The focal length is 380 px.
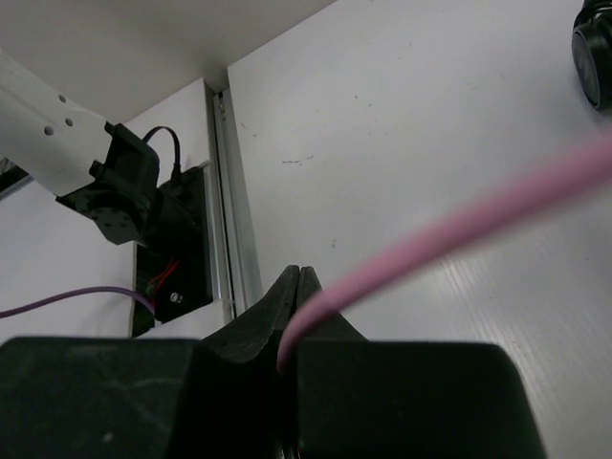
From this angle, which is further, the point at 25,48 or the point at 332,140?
the point at 25,48

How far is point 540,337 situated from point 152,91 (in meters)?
0.62

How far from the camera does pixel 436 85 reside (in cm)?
39.8

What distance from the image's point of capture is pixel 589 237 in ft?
0.89

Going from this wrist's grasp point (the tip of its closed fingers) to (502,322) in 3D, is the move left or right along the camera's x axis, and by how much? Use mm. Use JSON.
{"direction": "right", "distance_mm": 142}

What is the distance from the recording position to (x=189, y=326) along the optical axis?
0.38 m

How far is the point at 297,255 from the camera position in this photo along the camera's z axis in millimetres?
372

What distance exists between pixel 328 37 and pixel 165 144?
0.924 ft

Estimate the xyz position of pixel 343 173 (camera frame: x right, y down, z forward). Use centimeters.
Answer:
(3.1, -5.6, 39.6)

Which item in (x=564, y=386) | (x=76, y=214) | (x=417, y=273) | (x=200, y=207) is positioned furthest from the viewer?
(x=76, y=214)

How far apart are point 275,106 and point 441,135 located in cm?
23.0

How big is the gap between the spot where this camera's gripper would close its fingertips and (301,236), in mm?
233

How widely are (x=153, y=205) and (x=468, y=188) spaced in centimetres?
30.1

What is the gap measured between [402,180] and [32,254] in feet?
1.91

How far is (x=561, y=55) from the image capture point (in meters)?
0.35

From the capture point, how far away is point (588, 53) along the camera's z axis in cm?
28.0

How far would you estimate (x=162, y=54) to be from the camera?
562mm

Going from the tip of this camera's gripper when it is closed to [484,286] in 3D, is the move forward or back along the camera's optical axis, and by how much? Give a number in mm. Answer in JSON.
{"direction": "forward", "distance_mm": 136}

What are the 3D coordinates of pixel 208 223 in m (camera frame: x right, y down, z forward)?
(-0.124, -0.004, 0.440)

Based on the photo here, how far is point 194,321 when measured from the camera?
14.92 inches

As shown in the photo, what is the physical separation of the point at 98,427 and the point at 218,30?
0.62 meters

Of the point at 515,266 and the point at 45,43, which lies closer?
the point at 515,266

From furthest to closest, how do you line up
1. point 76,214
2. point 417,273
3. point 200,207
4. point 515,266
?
point 76,214
point 200,207
point 417,273
point 515,266

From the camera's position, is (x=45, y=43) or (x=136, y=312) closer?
(x=136, y=312)

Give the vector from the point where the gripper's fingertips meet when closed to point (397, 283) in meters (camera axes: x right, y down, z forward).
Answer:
(0.075, 0.029, 0.166)

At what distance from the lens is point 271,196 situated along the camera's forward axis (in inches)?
16.77

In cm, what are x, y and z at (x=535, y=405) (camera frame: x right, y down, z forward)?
(14.2, 11.5, 23.9)
